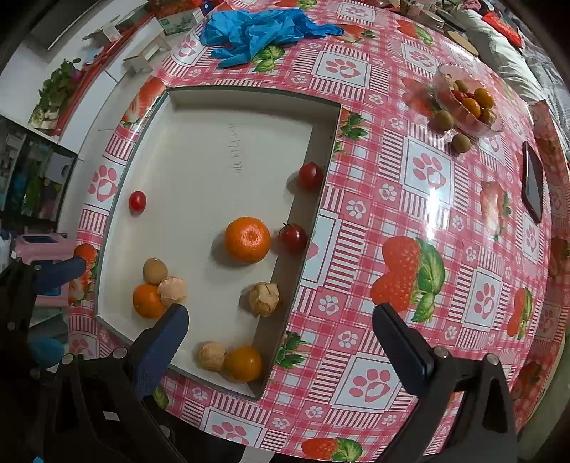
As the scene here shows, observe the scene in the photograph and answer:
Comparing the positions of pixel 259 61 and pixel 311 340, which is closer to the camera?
pixel 311 340

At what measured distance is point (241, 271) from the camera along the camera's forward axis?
0.204 m

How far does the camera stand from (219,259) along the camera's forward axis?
207mm

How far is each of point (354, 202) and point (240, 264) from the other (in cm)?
12.5

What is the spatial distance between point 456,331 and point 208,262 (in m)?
0.291

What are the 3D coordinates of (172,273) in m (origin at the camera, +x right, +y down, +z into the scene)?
(-0.113, 0.032, 0.210)

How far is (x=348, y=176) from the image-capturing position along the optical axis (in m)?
0.206

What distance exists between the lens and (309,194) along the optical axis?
0.669 ft

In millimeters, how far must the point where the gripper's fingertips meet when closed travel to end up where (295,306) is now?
76

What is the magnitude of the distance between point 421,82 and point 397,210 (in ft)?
0.741

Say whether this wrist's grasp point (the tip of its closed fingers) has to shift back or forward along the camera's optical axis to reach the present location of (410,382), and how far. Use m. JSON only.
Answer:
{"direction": "back", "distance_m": 0.070}

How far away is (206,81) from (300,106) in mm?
154

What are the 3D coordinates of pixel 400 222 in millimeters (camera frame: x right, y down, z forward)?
(122, -21, 198)

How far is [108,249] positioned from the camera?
0.194m

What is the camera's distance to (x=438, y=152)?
7.85 inches

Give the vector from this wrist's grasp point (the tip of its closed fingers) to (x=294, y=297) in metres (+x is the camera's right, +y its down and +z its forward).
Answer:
(0.010, 0.005, 0.036)

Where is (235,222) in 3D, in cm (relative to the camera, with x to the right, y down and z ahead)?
(-3.7, -1.7, 18.0)

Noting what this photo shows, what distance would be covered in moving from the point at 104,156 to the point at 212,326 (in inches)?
9.50

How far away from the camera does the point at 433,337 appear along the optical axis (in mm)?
183

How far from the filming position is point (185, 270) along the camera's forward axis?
209mm

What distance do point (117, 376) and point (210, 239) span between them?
0.546 feet

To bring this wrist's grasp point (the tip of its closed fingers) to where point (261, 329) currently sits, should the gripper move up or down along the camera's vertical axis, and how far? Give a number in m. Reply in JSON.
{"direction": "down", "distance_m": 0.045}

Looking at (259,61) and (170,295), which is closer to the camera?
(170,295)

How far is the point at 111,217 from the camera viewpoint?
19.0 centimetres
